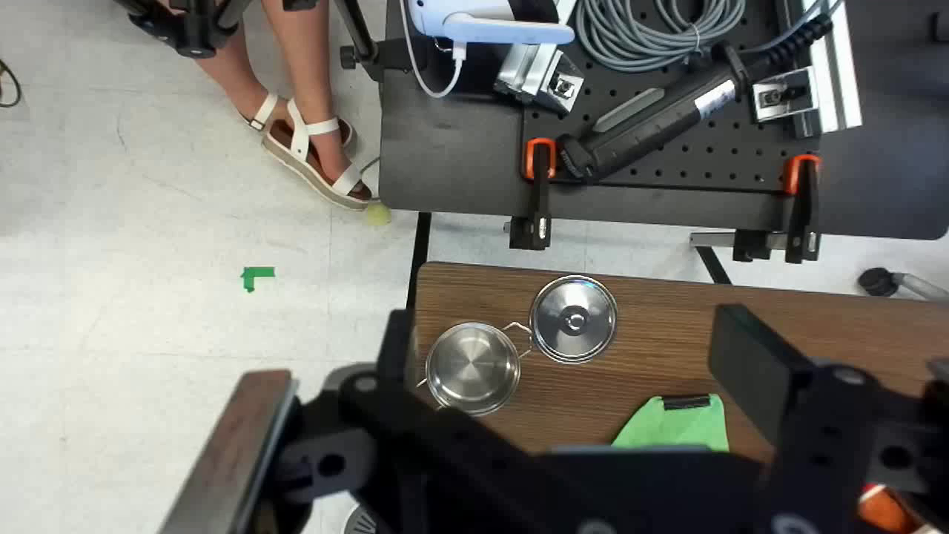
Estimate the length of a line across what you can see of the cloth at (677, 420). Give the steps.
Real size: about 10.4 cm
Edges: (630, 419), (724, 422)
Size in the image = sqrt((724 - 630)^2 + (422 - 419)^2) = 94 px
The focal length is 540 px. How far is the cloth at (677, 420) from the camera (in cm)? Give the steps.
Distance = focal length * real size / size in the image = 540 * 10.4 / 94 = 59.7 cm
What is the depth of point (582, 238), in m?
1.39
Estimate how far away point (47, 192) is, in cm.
129.1
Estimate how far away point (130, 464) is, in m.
1.35
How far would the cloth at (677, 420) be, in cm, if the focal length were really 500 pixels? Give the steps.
Distance = focal length * real size / size in the image = 500 * 10.4 / 94 = 55.3 cm
